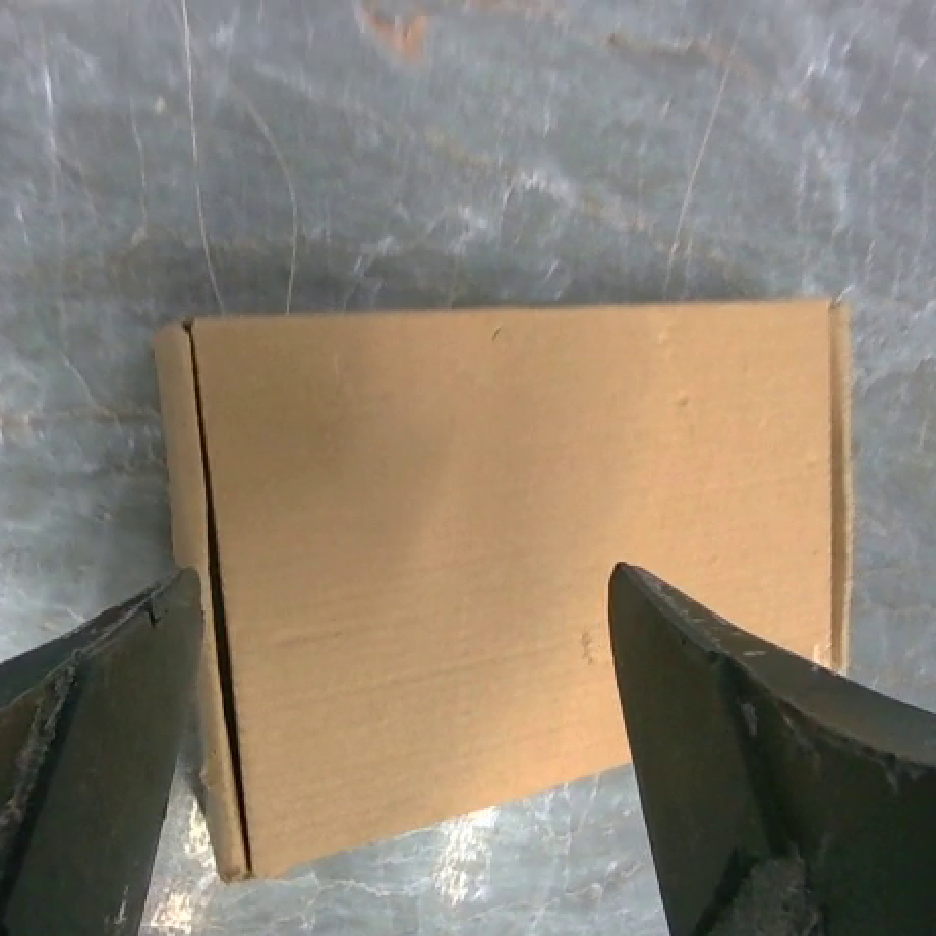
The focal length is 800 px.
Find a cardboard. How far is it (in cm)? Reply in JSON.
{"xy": [414, 493], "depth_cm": 19.0}
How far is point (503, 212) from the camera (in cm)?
22.7
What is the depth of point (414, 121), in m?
0.213
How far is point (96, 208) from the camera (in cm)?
18.5
